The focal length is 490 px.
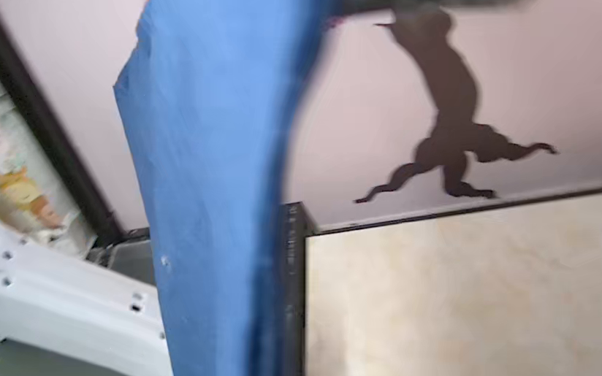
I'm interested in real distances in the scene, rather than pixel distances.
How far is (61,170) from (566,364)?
24.47 inches

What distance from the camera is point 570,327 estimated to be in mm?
488

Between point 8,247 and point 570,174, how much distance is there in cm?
65.4

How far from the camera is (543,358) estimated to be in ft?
1.543

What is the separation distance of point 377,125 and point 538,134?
7.72 inches

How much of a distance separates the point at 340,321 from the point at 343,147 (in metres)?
0.218

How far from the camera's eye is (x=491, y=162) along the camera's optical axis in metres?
0.664

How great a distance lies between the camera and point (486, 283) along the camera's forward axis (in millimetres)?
544

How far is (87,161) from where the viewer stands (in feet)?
2.175

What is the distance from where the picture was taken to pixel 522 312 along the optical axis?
0.510 metres

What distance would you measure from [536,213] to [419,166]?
0.147m

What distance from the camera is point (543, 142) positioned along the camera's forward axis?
646mm

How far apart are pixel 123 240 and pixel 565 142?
2.019 ft

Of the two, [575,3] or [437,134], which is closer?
[575,3]

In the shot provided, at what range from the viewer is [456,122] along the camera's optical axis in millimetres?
630

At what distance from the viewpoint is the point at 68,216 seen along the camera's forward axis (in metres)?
0.678

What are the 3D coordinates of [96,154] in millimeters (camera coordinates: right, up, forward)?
(-286, 43, 656)

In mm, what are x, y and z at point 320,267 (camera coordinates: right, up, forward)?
(20, -93, 610)

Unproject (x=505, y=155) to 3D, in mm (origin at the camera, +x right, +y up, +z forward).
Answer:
(255, 38, 658)
